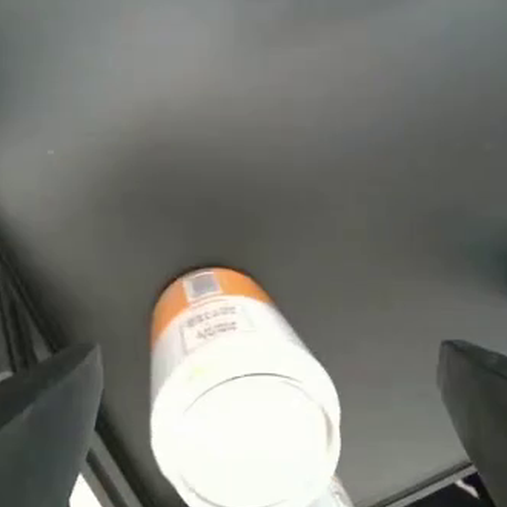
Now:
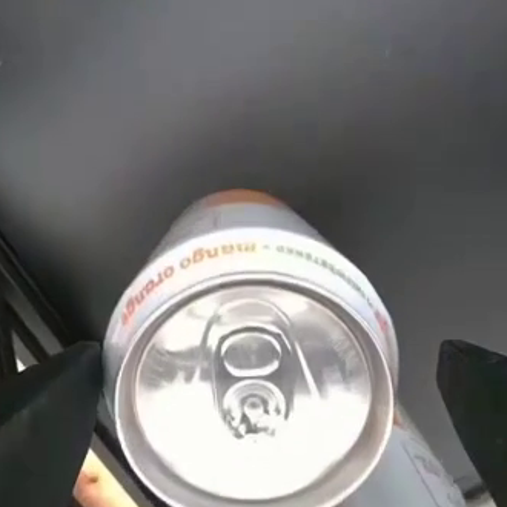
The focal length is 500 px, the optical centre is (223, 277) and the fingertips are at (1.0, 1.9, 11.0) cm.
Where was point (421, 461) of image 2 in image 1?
[338, 495]
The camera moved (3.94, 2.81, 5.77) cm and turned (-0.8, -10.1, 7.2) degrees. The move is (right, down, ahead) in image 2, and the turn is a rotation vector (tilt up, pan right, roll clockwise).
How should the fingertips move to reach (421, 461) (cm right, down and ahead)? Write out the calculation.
Match in image 1: (338, 495)
Lens distortion: small
Corrected for the turn = (338, 495) rotated by (0.8, 10.1, -7.2) degrees = (463, 478)
Disparity in x = 463 - 421 = 42 px
Pixels from centre = 463 - 223 = 240 px
Depth = (focal length * move right - pixels from centre * move ahead) / disparity = (500 * 3.94 - 240 * 5.77) / 42 = (1970 - 1384.8) / 42 = 585.2 / 42 = 13.9 cm
Right of the camera = (x - centre x) * depth / focal length = (421 - 223) * 13.9 / 500 = 5.5 cm
Down from the camera = (y - centre y) * depth / focal length = (461 - 277) * 13.9 / 500 = 5.1 cm
From the fingertips = (right, down, depth) - fingertips = (5.5, 5.1, 13.9) - (1.0, 1.9, 11.0) = (4.5, 3.2, 2.9) cm
Between the fingers? no
